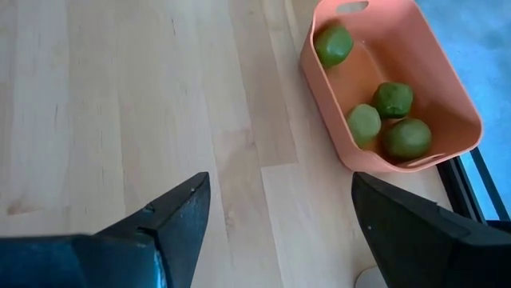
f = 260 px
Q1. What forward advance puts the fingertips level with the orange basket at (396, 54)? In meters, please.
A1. 0.262 m

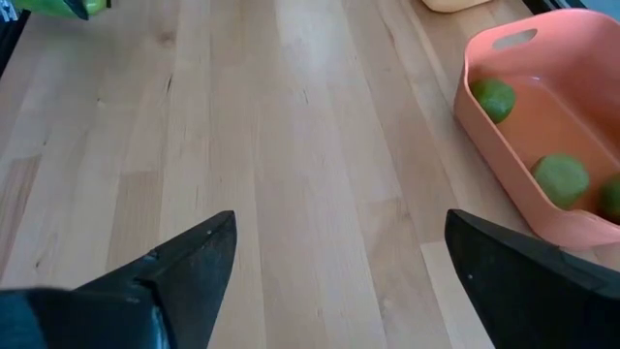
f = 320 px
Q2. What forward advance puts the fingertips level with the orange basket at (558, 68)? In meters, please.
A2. 0.250 m

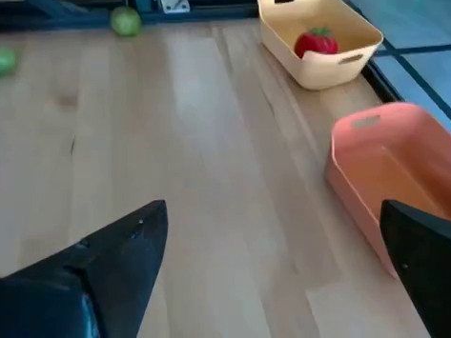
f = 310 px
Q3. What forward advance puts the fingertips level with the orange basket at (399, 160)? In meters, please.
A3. 0.309 m

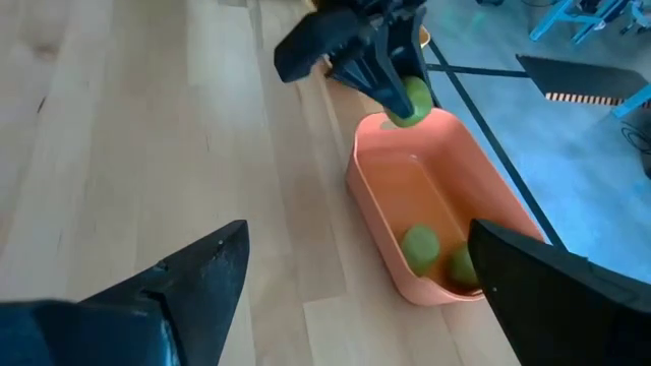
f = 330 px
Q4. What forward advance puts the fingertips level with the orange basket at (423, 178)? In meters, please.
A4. 0.302 m

